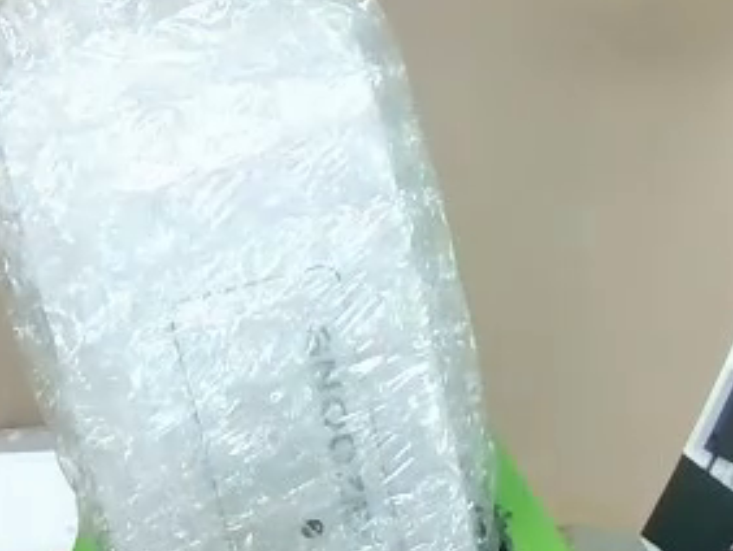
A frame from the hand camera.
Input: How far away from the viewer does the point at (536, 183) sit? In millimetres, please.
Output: Maybe 452 mm.
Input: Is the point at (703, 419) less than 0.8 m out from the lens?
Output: yes
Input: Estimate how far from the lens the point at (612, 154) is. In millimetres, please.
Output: Looks like 455 mm.
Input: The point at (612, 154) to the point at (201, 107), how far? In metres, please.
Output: Looks like 0.383 m.
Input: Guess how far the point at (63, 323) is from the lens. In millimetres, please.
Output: 104 mm or so.
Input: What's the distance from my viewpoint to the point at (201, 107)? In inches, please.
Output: I'd estimate 4.0 in.
